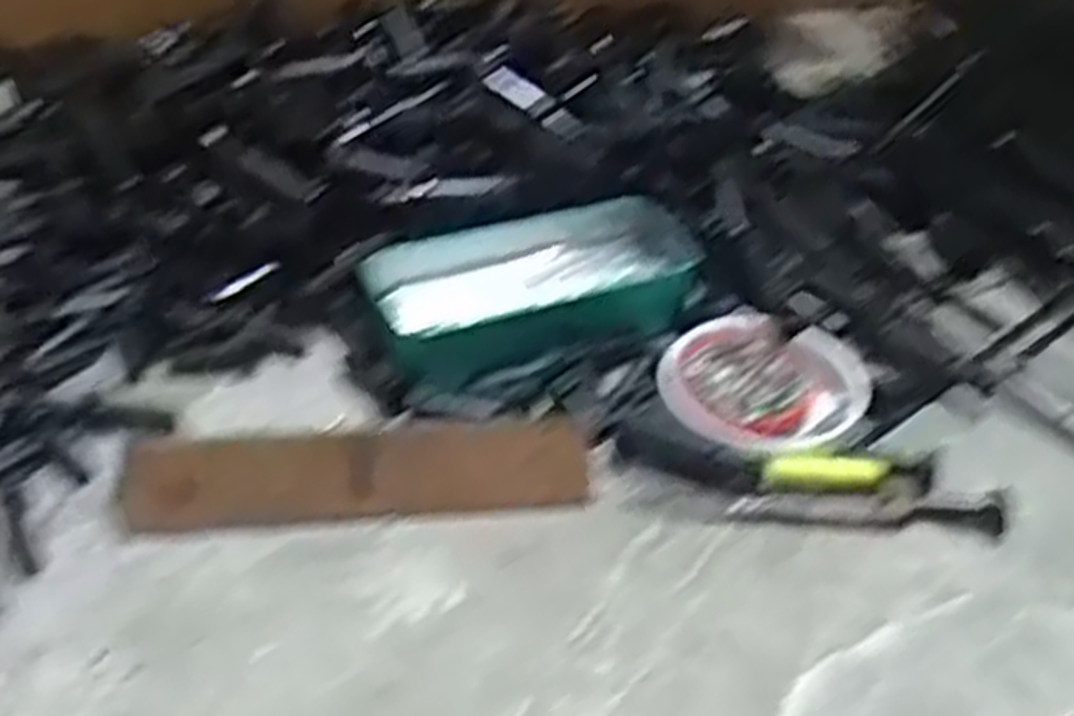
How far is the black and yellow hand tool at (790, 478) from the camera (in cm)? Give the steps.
Edge pixels: (611, 451), (1008, 517)
Actual size parallel to the image plane ≈ 16.7 cm
Apparent size = sqrt((1008 - 611)^2 + (517 - 451)^2) = 402 px
Focal length ≈ 1230 px
Depth = focal length * actual size / apparent size = 1230 * 16.7 / 402 = 51.1 cm
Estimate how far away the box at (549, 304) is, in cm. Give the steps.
Edge pixels: (380, 328), (701, 249)
Actual size parallel to the image plane ≈ 15.5 cm
Apparent size = sqrt((701 - 380)^2 + (328 - 249)^2) = 331 px
Depth = focal length * actual size / apparent size = 1230 * 15.5 / 331 = 57.6 cm
